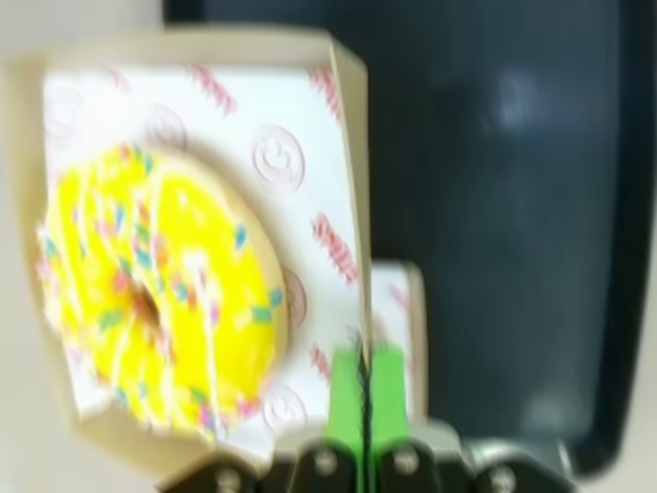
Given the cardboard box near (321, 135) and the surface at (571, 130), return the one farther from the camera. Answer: the surface at (571, 130)
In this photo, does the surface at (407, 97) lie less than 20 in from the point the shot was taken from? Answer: yes
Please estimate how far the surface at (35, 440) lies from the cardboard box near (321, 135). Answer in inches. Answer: roughly 19.6 in
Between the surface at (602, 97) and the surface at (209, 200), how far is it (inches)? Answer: roughly 10.6 in
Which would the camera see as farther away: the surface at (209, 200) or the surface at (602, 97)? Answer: the surface at (602, 97)
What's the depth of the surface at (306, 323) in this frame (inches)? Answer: roughly 6.9 in
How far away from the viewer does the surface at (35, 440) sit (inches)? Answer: roughly 20.4 in
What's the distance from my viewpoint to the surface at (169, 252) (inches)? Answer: roughly 6.3 in
